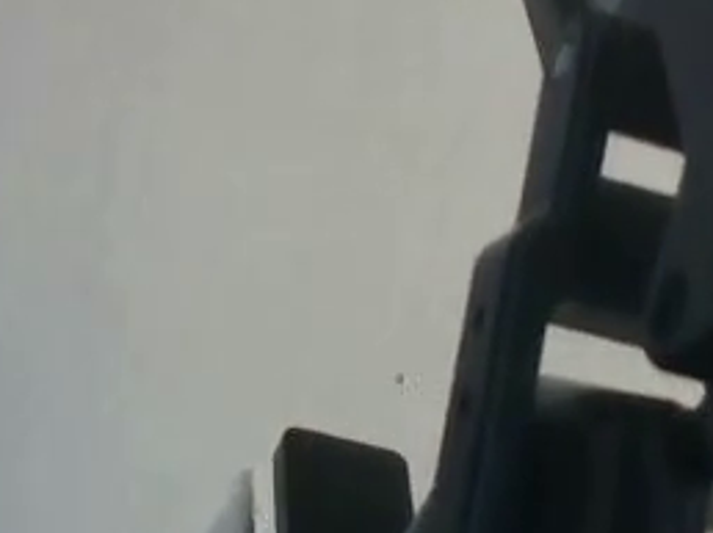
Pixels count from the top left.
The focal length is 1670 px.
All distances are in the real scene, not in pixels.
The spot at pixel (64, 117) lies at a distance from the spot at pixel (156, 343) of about 9.3 cm.
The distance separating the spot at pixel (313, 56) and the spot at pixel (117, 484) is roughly 18.5 cm.
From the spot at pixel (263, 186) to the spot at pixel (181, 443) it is 11.0 cm.
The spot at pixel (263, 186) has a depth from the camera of 59.9 cm.
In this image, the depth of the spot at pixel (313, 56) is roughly 58.1 cm.
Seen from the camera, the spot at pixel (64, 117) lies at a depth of 58.1 cm.
